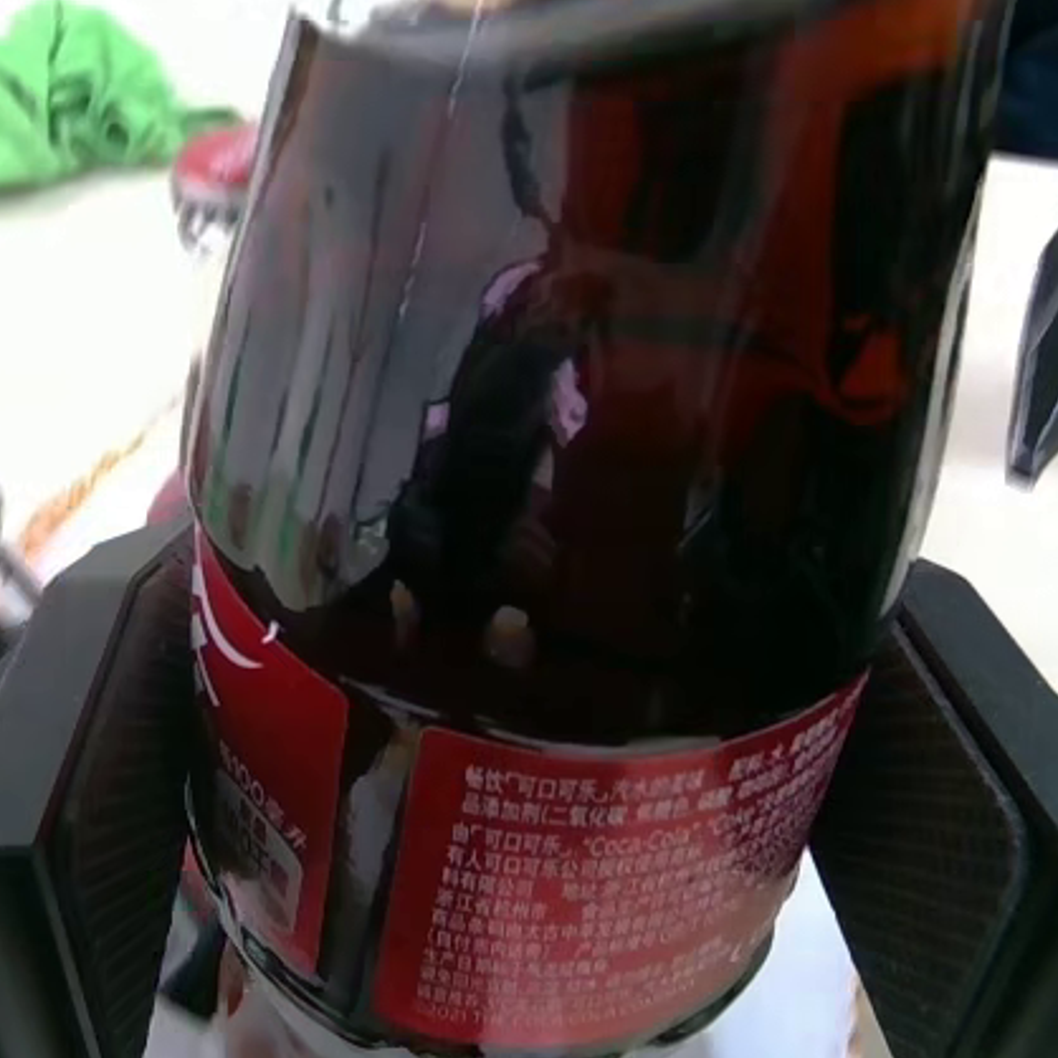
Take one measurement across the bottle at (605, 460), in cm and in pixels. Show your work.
Real size ≈ 4.7 cm
Edge pixels: (199, 395), (924, 512)
Apparent size = √((924 − 199)² + (512 − 395)²) = 734 px
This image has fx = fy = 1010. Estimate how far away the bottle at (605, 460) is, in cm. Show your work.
Depth = focal length × real size / apparent size = 1010 × 4.7 / 734 = 6.5 cm
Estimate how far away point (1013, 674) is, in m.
0.07
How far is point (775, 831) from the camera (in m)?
0.07
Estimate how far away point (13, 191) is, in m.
0.60
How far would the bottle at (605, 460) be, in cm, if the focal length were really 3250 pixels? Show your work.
Depth = focal length × real size / apparent size = 3250 × 4.7 / 734 = 20.8 cm
